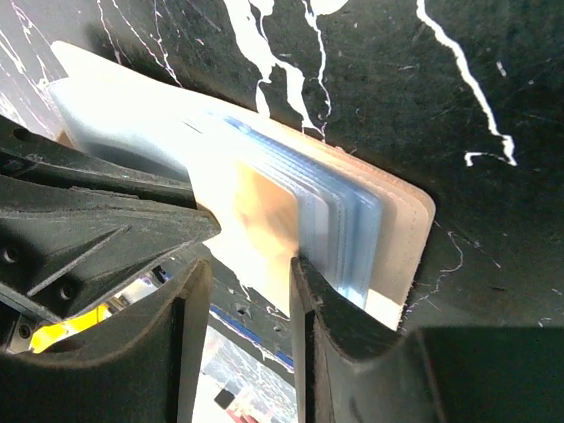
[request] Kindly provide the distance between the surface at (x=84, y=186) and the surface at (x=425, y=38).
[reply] approx. 0.136 meters
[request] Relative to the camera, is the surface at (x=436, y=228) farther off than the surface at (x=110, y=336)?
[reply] yes
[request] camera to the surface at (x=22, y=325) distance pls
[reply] approx. 0.178 meters
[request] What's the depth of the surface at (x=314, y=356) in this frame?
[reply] approx. 0.086 meters
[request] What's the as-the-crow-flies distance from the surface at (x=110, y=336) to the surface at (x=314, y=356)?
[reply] approx. 0.039 meters
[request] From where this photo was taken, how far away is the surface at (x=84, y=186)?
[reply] approx. 0.166 meters
